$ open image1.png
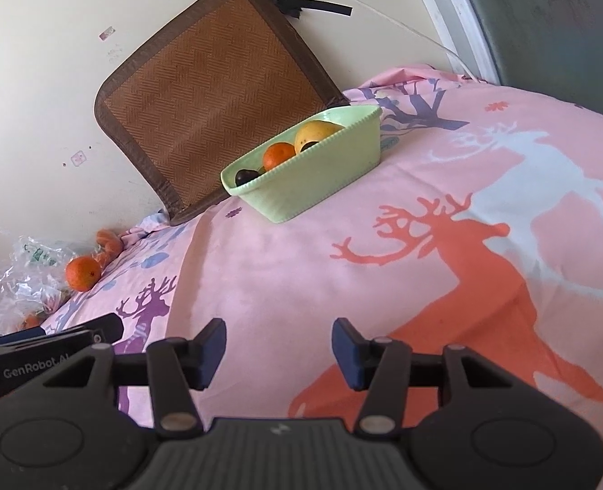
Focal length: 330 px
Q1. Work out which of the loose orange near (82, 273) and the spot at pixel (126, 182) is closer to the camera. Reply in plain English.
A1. The loose orange near (82, 273) is in front.

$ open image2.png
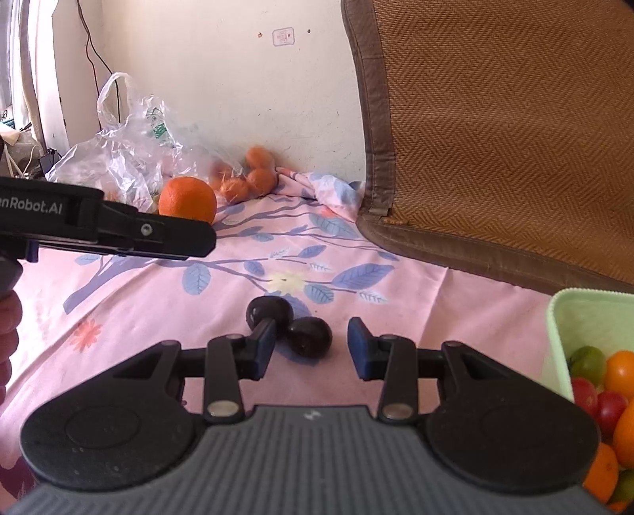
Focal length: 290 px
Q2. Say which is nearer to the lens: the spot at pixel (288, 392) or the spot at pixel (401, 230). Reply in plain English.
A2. The spot at pixel (288, 392) is closer.

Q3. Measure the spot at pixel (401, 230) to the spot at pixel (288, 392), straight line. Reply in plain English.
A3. The distance is about 7.4 inches.

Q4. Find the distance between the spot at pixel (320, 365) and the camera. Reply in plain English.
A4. It's 6.3 inches away.

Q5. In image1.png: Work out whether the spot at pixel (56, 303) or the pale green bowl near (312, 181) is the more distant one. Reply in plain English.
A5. The more distant is the spot at pixel (56, 303).

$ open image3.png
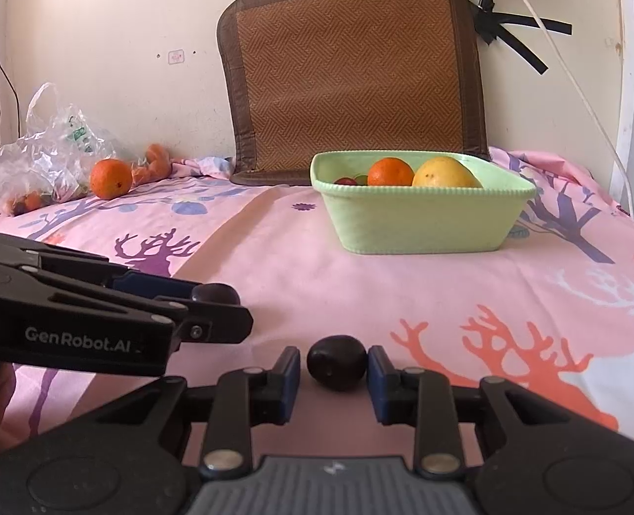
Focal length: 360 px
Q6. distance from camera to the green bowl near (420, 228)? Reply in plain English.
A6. Approximately 9.7 inches.

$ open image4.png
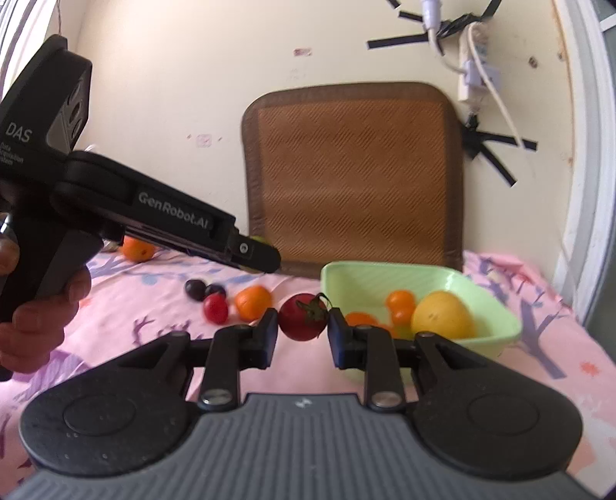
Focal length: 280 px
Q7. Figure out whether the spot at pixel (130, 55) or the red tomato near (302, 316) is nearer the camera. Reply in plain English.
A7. The red tomato near (302, 316) is closer to the camera.

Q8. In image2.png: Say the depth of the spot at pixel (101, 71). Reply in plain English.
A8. It's roughly 19.8 inches from the lens.

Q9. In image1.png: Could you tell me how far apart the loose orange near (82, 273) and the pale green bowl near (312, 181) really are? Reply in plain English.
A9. Somewhere around 17.0 inches.

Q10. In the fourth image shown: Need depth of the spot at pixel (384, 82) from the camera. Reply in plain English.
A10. It's roughly 16.5 inches from the lens.

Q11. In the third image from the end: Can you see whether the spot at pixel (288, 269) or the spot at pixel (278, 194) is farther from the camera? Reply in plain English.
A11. The spot at pixel (278, 194) is further.

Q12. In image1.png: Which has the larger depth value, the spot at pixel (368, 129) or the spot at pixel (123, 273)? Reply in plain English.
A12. I'd go with the spot at pixel (123, 273).

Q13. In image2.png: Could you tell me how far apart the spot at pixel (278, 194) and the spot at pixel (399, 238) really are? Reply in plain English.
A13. It's about 7.8 inches.

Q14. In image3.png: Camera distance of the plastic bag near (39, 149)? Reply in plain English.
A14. The plastic bag near (39, 149) sits about 20.0 inches away.

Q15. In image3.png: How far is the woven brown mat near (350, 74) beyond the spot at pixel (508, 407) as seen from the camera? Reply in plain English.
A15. Roughly 16.5 inches.

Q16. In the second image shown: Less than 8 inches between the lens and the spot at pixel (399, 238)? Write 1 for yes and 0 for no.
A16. 0

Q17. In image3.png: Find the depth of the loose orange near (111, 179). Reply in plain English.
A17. Looks like 18.1 inches.

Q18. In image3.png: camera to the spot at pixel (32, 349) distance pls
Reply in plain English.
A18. About 3.1 inches.

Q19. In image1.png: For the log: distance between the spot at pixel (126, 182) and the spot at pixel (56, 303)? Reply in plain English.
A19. My estimate is 11.1 inches.

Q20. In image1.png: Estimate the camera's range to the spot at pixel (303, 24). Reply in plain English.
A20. It's 19.9 inches away.

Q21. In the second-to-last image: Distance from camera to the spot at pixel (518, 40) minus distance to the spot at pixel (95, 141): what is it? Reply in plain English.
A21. -4.3 inches.

